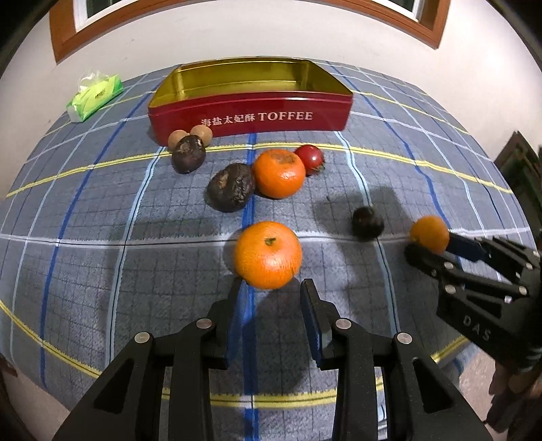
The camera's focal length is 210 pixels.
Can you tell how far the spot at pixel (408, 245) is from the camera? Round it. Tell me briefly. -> Estimated at 15 cm.
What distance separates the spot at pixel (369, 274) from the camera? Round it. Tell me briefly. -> Its depth is about 14 cm.
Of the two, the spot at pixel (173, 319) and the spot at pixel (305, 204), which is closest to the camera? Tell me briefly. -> the spot at pixel (173, 319)
